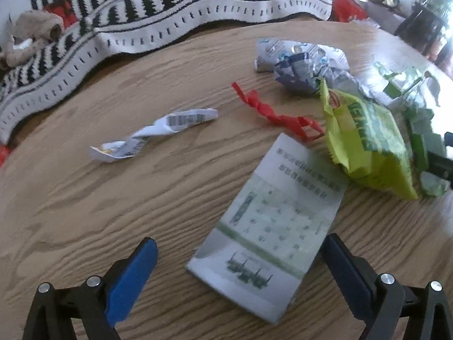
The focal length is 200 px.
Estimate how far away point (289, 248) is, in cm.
10.2
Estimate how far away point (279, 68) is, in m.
0.160
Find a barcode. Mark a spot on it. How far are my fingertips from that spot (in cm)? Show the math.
Where the fingertips would meet: at (237, 234), depth ≈ 13.1 cm
Barcode: at (173, 120), depth ≈ 15.1 cm
Ahead = object depth - fingertip depth = 15.1 - 13.1 = 2.0 cm
Right of the fingertips ≈ -5.1 cm
Down from the fingertips ≈ -8.3 cm
Total distance = sqrt(ahead^2 + right^2 + down^2) = sqrt(2.0^2 + (-5.1)^2 + (-8.3)^2) = 9.9 cm
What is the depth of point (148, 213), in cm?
12.9
